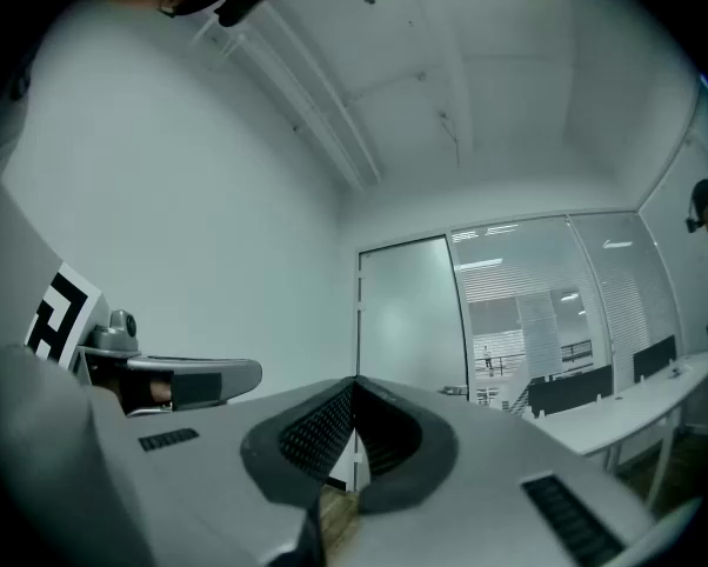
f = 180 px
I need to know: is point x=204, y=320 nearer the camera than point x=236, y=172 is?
yes

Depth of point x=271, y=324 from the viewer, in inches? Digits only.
42.0

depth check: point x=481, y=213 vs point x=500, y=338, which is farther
point x=481, y=213

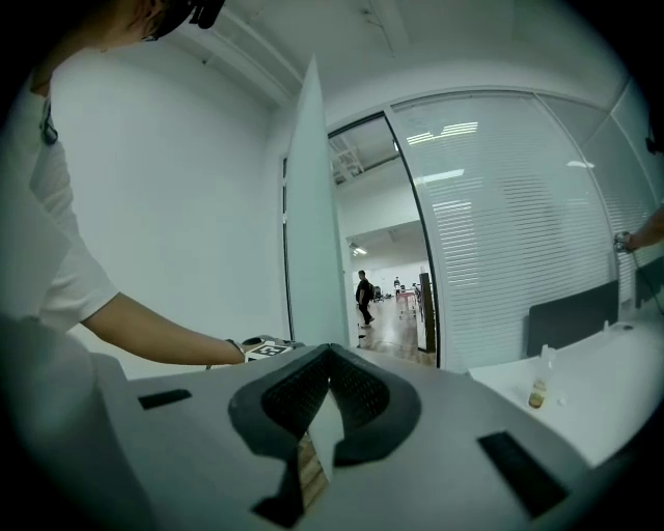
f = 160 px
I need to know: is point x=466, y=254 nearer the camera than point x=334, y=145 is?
yes

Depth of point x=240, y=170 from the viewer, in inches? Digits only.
41.7

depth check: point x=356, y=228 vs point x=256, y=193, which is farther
point x=356, y=228

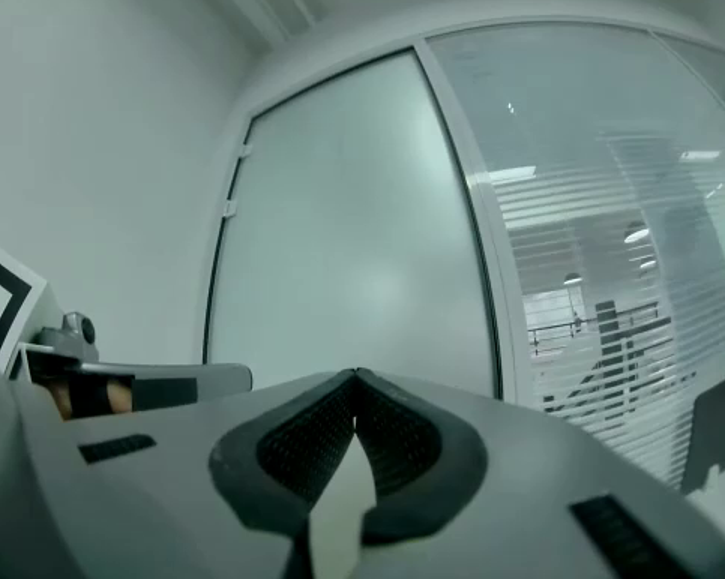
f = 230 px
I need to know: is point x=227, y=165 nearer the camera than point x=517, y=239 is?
no

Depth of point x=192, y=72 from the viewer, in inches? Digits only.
29.5

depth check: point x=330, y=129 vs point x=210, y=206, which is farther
point x=210, y=206

